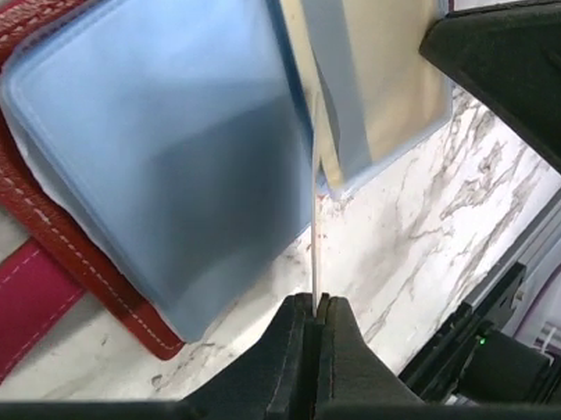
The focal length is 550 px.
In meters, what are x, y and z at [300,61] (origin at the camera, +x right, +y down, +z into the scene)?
(0.006, -0.039, 0.147)

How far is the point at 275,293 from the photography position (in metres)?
0.204

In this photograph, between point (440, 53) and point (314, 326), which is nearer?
point (314, 326)

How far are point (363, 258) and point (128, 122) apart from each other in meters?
0.148

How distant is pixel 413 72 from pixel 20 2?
115 millimetres

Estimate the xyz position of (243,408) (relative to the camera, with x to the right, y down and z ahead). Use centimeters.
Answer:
(-0.5, 2.7, 7.4)

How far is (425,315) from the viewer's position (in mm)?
342

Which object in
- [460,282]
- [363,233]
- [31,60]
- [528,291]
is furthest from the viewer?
[528,291]

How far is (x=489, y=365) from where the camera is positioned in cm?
40.2

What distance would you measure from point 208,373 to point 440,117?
125mm

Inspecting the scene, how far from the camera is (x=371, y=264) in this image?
0.254 meters

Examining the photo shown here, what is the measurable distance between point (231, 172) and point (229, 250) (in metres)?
0.025

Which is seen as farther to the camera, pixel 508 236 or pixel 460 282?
pixel 508 236

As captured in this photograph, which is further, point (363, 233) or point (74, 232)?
point (363, 233)

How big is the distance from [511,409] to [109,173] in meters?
0.105

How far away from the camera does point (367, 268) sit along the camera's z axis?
0.252 metres

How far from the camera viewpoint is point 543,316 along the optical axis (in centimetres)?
68.7

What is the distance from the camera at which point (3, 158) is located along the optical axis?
0.366 feet

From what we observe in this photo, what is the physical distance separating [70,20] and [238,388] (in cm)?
7.5

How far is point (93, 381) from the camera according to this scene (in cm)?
15.4

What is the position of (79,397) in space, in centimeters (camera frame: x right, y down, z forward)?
(-5.5, 5.2, 15.3)

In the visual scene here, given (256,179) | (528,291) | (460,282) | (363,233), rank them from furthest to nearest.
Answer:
(528,291), (460,282), (363,233), (256,179)

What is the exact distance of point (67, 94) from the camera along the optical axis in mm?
109
